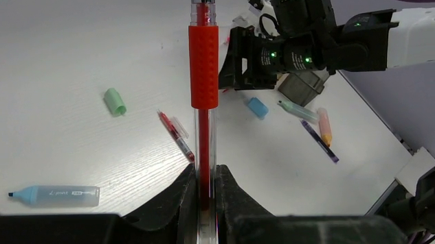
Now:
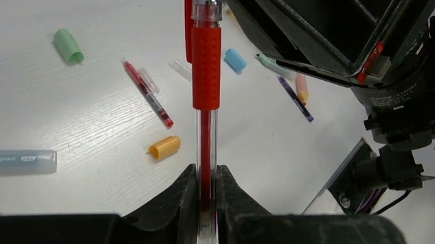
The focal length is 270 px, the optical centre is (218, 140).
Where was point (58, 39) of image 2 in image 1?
[107, 96]
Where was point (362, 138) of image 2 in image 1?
[396, 179]
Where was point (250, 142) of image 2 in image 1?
[273, 182]
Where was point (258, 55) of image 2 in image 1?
[280, 101]
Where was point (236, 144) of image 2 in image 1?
[259, 184]
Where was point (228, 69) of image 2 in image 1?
[251, 114]
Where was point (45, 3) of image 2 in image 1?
[100, 70]
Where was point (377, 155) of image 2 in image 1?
[413, 195]
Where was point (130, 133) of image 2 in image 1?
[162, 173]
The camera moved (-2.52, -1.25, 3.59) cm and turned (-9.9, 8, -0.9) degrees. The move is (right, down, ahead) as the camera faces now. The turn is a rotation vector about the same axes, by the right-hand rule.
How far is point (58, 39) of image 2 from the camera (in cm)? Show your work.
Match in image 1: (107, 96)
Lens distortion: small
Without the rotation = (107, 96) rotated by (9.9, -8, 0.9) degrees = (54, 39)
Shift in x = 54 - 58 = -4 px, too small to triangulate
Estimated depth ≈ 34.5 cm
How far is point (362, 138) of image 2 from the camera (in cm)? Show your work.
Match in image 1: (396, 179)
Lens distortion: small
Without the rotation = (396, 179) rotated by (9.9, -8, 0.9) degrees = (344, 133)
Shift in x = 344 - 362 = -18 px
Pixels from centre = 344 - 218 = 126 px
Depth = (focal length * move right - pixels from centre * move ahead) / shift = (270 * (-2.52) - 126 * 3.59) / (-18) = (-680.4 - 452.34) / (-18) = -1132.74 / (-18) = 62.9 cm
